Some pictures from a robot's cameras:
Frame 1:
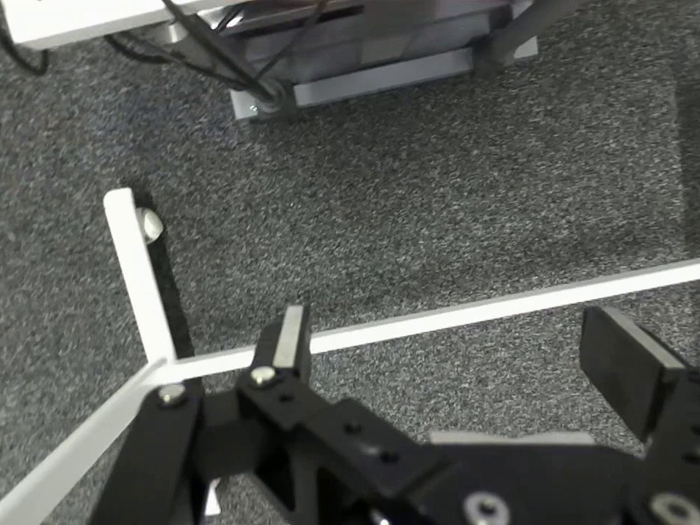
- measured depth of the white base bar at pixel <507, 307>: 990 millimetres.
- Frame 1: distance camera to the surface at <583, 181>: 1094 millimetres.
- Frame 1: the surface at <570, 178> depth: 1093 millimetres.
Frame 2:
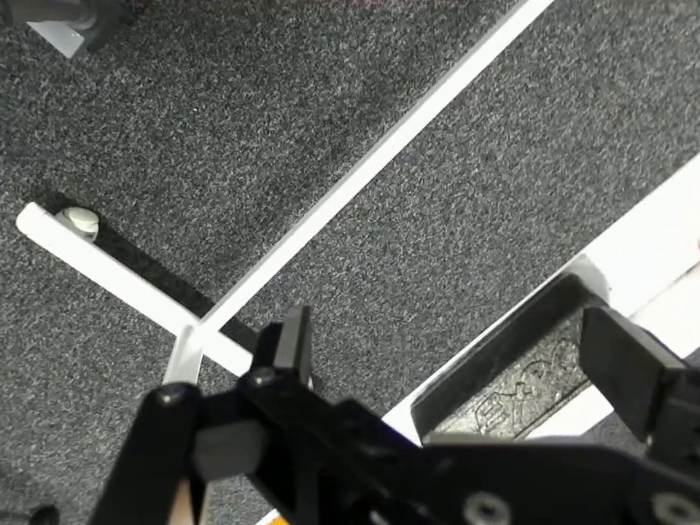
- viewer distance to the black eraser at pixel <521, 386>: 275 millimetres.
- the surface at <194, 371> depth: 931 millimetres.
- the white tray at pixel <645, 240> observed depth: 278 millimetres.
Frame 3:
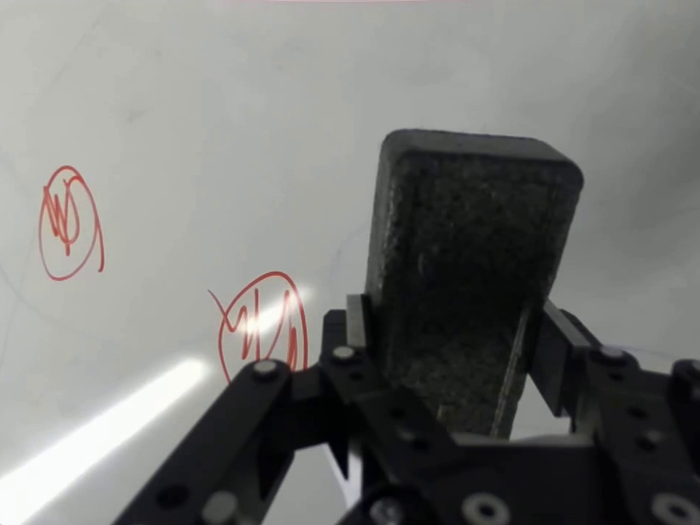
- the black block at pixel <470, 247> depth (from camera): 139 millimetres.
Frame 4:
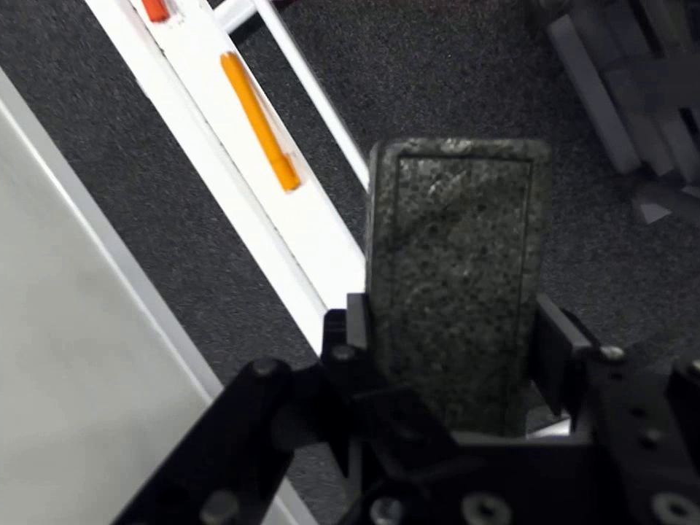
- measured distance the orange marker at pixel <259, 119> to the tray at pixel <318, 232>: 122 millimetres.
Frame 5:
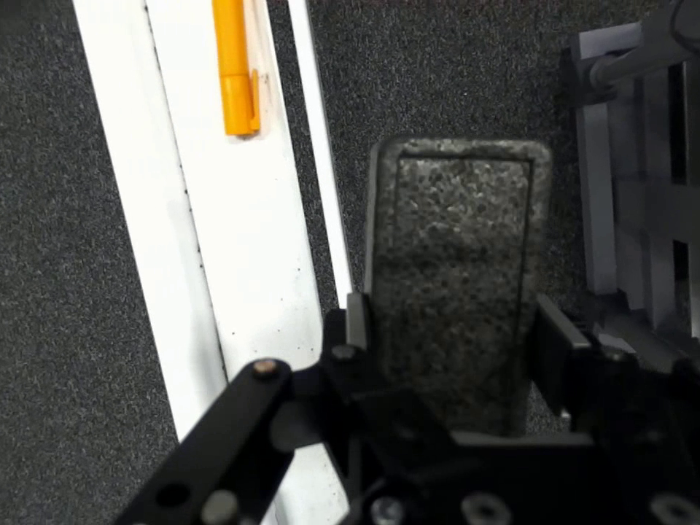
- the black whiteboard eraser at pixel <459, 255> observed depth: 151 millimetres.
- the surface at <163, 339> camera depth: 284 millimetres.
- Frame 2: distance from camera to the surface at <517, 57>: 992 millimetres.
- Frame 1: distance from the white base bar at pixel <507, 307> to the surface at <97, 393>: 967 millimetres.
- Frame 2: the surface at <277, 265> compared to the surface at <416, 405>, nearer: The surface at <416, 405>.
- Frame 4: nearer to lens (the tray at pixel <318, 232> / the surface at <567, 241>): The tray at pixel <318, 232>.
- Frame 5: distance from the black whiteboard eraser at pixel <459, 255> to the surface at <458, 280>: 8 millimetres.
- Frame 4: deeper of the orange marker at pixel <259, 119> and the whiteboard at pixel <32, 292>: The orange marker.
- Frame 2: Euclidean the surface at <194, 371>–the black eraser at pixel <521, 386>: 772 millimetres.
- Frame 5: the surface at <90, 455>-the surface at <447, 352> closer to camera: The surface at <447, 352>.
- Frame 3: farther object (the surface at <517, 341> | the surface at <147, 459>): The surface at <147, 459>.
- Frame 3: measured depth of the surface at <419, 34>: 282 millimetres.
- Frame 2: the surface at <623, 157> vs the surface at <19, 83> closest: The surface at <19, 83>.
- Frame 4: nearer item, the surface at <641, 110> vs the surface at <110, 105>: The surface at <641, 110>.
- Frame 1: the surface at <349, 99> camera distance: 1063 millimetres.
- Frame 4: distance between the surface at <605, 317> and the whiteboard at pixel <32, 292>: 1294 millimetres.
